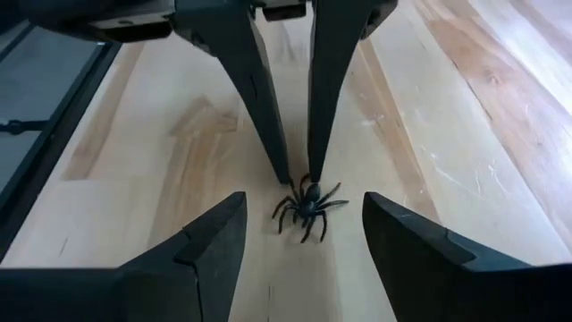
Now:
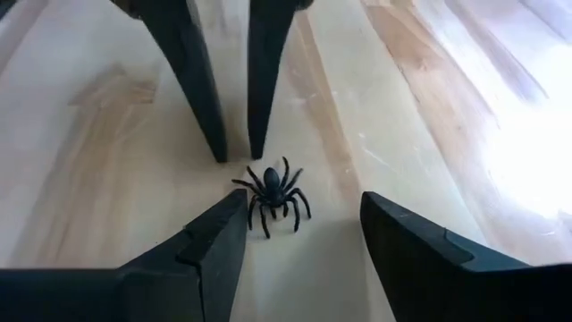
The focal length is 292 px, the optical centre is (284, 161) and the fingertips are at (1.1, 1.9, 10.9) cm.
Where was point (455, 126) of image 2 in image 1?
[534, 143]
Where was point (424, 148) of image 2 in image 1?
[502, 168]
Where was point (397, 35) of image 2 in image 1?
[463, 48]
